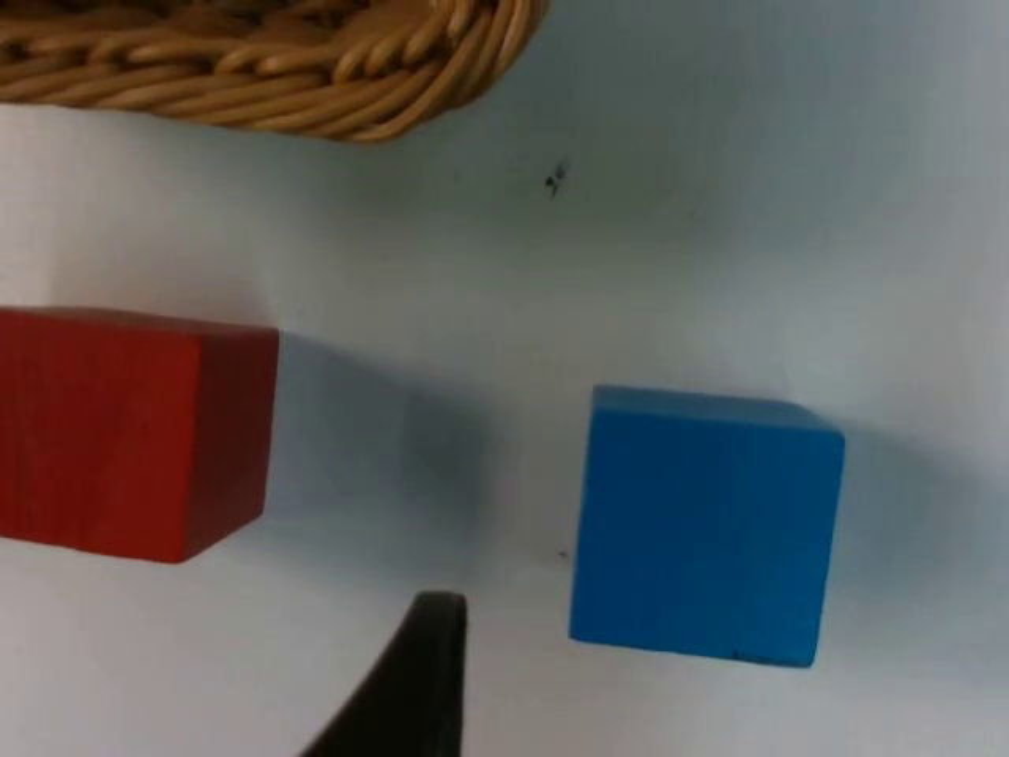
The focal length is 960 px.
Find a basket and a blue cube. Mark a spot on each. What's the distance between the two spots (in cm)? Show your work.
Basket: pixel (282, 71), depth ≈ 17.5 cm
Blue cube: pixel (707, 525), depth ≈ 19.2 cm
Gap across the image ≈ 11.7 cm
Depth gap = 19.2 - 17.5 = 1.7 cm
Total distance = √(gap across the image² + depth gap²) = √(11.7² + 1.7²) = 11.8 cm
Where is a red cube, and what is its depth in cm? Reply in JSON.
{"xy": [134, 432], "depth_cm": 20.1}
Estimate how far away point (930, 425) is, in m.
0.23
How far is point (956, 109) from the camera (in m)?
0.23
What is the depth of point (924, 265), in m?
0.23
